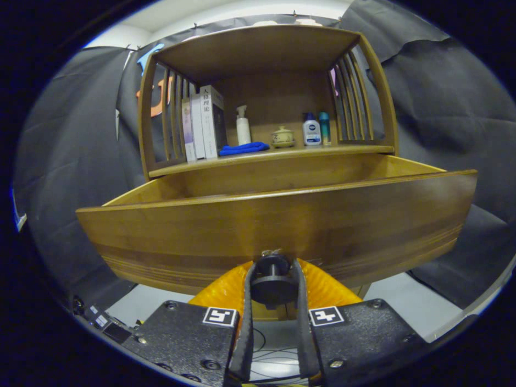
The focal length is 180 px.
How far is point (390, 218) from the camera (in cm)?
13.9
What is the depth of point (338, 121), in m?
0.580
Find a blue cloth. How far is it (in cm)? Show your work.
Pixel: (254, 147)
Edges: (220, 151), (268, 145)
Span in the image = √((268 − 220)² + (151 − 145)²) = 48 px
True span ≈ 14.6 cm
Depth = focal length × true span ÷ span in the image = 180 × 14.6 ÷ 48 = 54.8 cm
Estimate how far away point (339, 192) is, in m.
0.129
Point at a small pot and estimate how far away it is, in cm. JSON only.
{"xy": [281, 137], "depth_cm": 55.9}
